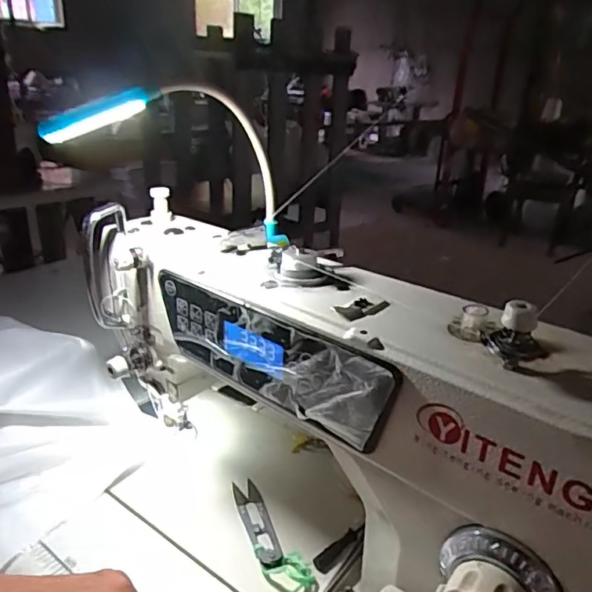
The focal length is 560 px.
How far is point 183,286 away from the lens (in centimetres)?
41.6

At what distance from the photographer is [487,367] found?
0.962 ft

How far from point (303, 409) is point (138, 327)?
0.196m

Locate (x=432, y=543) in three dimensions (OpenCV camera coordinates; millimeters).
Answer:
(79, 143, 326)

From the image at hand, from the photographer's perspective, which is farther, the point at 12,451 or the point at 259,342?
the point at 12,451

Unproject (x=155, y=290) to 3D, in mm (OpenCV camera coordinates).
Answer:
(-112, -5, 450)

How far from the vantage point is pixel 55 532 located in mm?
467

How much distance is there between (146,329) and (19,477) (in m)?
0.184

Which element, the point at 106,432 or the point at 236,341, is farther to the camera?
the point at 106,432

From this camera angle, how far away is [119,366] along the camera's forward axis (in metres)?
0.466

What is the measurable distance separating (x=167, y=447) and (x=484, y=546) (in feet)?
1.180

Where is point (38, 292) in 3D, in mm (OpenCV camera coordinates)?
(-486, -7, 1066)

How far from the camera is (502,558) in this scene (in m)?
0.283

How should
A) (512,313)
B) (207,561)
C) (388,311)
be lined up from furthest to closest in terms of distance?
(207,561), (388,311), (512,313)

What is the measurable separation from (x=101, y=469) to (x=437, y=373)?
0.366 metres

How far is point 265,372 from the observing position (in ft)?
1.239

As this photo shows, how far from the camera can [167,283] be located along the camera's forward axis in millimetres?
425

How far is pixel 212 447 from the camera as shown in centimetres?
57.1

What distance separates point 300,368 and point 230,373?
0.238 ft

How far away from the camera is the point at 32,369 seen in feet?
1.872

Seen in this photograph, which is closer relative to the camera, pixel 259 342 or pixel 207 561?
pixel 259 342

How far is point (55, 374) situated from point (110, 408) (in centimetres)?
6.6

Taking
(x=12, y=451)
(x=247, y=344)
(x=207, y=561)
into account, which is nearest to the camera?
(x=247, y=344)
